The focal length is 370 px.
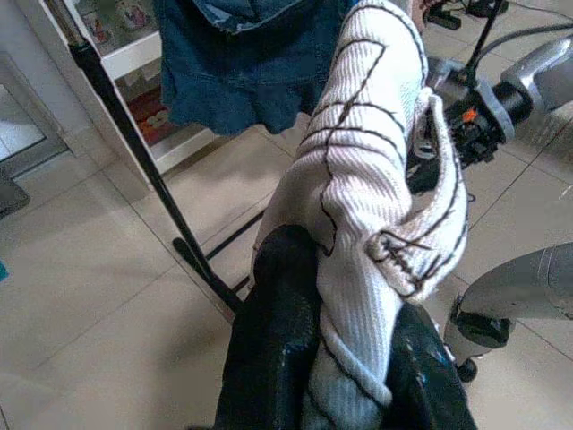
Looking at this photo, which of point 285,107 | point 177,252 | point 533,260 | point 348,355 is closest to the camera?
point 348,355

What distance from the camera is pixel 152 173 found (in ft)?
2.126

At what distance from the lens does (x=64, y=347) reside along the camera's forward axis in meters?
0.933

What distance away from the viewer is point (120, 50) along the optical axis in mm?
874

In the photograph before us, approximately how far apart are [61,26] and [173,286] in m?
0.717

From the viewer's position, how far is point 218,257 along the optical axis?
1056 mm

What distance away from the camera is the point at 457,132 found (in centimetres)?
36.0

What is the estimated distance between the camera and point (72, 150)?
125.8 centimetres

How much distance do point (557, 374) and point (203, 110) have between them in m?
1.008

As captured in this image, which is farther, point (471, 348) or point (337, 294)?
point (471, 348)

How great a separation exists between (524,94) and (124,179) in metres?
1.176

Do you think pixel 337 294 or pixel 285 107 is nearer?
pixel 337 294

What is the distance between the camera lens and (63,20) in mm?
430

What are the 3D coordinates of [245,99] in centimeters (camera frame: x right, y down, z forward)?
(-9.0, -23.5, 74.1)

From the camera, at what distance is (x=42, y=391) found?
34.62 inches

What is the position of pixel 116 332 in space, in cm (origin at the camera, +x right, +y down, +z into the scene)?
(-45.3, 30.7, 94.7)

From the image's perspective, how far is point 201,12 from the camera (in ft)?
1.926

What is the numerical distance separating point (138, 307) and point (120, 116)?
609 millimetres

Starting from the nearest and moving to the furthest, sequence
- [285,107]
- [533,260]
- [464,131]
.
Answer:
[464,131] < [533,260] < [285,107]

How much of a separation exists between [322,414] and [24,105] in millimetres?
1408

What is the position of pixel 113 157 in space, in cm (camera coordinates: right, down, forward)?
(-62.4, -20.5, 127.9)

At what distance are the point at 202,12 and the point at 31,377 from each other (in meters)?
0.937
